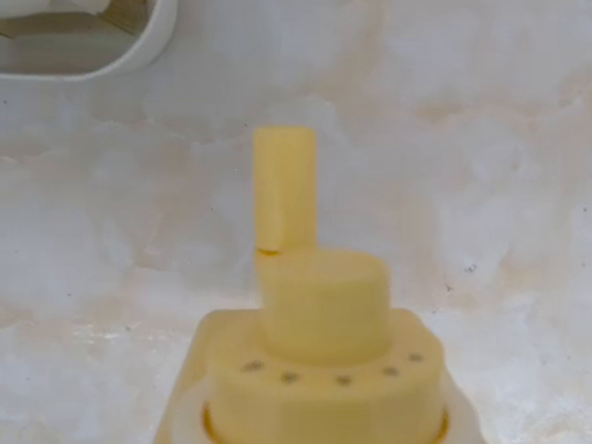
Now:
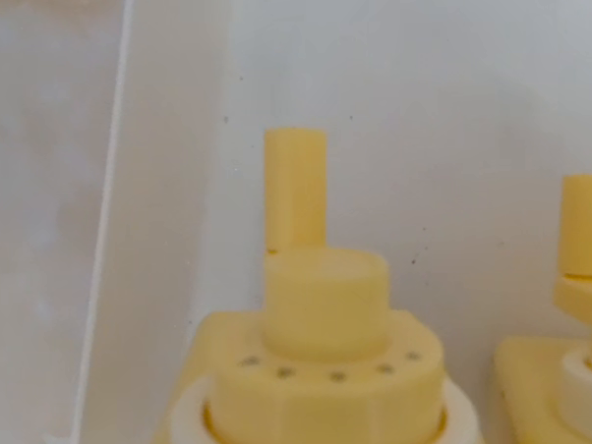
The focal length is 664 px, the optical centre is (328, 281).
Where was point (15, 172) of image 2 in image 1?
out of view
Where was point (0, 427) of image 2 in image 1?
out of view
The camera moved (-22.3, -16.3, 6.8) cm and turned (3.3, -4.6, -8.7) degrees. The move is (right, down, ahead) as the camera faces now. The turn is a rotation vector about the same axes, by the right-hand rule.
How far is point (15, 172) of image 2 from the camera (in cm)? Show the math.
Match in image 1: out of view, so can't triangulate
Estimated depth ≈ 17.8 cm
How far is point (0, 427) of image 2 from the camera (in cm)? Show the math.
Match in image 1: out of view, so can't triangulate
Estimated depth ≈ 18.5 cm
